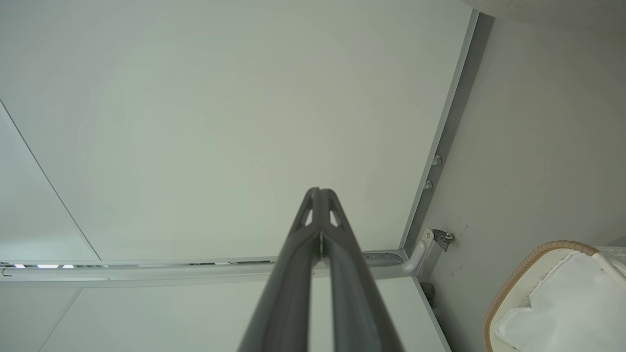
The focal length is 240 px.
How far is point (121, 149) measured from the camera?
25.05 inches

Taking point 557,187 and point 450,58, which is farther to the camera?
point 450,58

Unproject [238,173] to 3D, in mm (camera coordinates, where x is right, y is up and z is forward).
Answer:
(-218, 4, 719)

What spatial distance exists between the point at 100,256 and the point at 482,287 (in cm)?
122.5

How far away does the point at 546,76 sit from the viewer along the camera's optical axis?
45.4 centimetres

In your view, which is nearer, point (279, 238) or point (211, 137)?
point (211, 137)

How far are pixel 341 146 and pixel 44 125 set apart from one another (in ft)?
2.565

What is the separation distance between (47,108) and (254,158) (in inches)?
20.41

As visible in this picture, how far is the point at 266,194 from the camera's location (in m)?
0.771

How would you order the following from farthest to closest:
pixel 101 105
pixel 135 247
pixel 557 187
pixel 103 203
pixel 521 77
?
pixel 135 247, pixel 103 203, pixel 101 105, pixel 521 77, pixel 557 187

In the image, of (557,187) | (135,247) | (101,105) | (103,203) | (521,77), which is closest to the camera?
(557,187)

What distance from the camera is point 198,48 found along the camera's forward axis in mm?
540

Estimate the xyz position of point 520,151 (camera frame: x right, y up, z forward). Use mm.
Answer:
(459, 51, 517)

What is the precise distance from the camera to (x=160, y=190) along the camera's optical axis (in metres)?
0.716

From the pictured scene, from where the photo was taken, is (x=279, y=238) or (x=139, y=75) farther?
(x=279, y=238)

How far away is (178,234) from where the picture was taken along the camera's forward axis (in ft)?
2.673

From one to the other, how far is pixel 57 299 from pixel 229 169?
2.224 ft

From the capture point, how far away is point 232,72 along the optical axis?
57.6cm

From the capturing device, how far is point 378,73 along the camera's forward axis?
0.608m

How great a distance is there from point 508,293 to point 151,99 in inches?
33.03

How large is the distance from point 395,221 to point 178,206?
744 mm

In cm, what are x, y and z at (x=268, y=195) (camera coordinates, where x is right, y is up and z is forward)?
(-13.9, -6.7, 77.4)

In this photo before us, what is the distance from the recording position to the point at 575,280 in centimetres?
33.9
